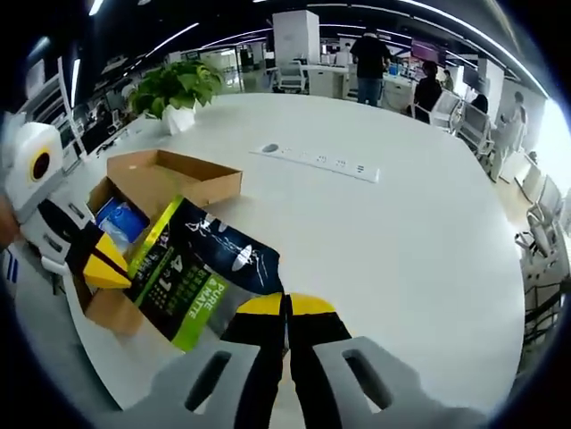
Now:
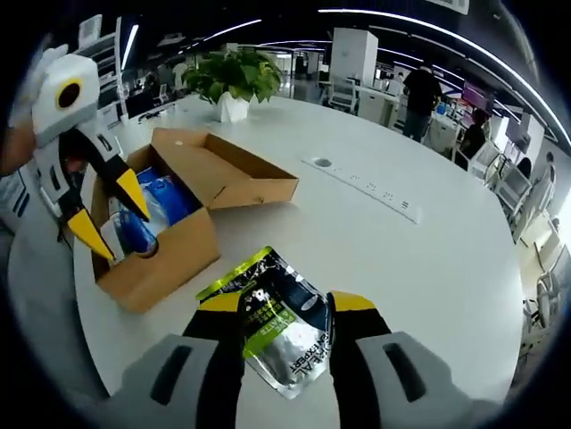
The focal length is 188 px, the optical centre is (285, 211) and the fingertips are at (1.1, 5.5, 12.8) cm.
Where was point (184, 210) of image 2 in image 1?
[142, 229]
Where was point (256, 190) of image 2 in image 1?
[202, 193]
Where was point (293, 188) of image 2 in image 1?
[239, 181]
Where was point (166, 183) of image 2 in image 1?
[123, 209]
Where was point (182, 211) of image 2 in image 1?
[140, 231]
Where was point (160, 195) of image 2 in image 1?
[119, 222]
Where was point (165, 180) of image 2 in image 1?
[122, 206]
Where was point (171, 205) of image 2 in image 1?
[130, 227]
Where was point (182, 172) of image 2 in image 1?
[134, 196]
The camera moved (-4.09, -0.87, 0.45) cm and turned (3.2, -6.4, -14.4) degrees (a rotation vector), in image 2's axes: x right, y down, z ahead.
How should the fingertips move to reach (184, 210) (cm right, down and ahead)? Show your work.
In image 1: (142, 229)
Lens distortion: too large to triangulate
Depth by eye ≈ 21.2 cm
Right of the camera ≈ -12.6 cm
Down from the camera ≈ -0.1 cm
Offset = (right, down, depth) − fingertips = (-12.6, -0.1, 21.2) − (1.1, 5.5, 12.8) = (-13.7, -5.6, 8.4) cm
Would the fingertips close on that exact spot? no
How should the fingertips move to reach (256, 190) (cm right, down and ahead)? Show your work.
In image 1: (202, 193)
Lens distortion: too large to triangulate
Depth by eye ≈ 22.5 cm
Right of the camera = (x − centre x) × depth ÷ focal length = (256 − 285) × 22.5 ÷ 188 = -3.5 cm
Down from the camera = (y − centre y) × depth ÷ focal length = (190 − 211) × 22.5 ÷ 188 = -2.5 cm
Offset = (right, down, depth) − fingertips = (-3.5, -2.5, 22.5) − (1.1, 5.5, 12.8) = (-4.6, -8.0, 9.7) cm
Would the fingertips close on that exact spot? no
